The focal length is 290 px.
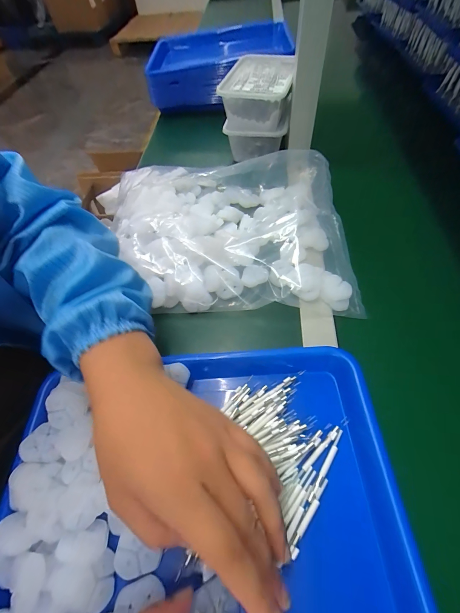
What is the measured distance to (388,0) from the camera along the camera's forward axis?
1.042 m

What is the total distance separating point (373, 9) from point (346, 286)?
1366 millimetres

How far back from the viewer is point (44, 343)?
0.217 meters

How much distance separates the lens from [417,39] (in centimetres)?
79.6

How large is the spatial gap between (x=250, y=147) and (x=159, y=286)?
1.105 ft

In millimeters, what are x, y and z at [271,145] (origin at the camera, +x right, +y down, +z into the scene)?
(75, -290, 515)

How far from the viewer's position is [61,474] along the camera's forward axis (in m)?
0.249

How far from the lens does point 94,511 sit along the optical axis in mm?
237

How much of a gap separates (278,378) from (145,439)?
163 millimetres

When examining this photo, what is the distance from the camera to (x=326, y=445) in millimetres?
271

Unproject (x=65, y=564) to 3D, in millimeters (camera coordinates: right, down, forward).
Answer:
(-124, 195, 215)

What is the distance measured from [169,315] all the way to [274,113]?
373mm

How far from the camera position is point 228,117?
483 millimetres

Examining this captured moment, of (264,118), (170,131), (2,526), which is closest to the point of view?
(2,526)

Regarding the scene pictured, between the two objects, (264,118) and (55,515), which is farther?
(264,118)

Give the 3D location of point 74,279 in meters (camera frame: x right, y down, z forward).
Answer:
(-0.131, -0.022, 0.240)

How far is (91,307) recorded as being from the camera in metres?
0.222

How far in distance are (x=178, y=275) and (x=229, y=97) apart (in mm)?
321

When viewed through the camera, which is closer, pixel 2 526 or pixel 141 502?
pixel 141 502

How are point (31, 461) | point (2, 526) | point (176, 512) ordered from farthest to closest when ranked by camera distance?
point (31, 461)
point (2, 526)
point (176, 512)

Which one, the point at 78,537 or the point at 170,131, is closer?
the point at 78,537

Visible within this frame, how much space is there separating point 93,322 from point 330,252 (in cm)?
32.5

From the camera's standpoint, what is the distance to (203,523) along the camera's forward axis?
0.550 ft
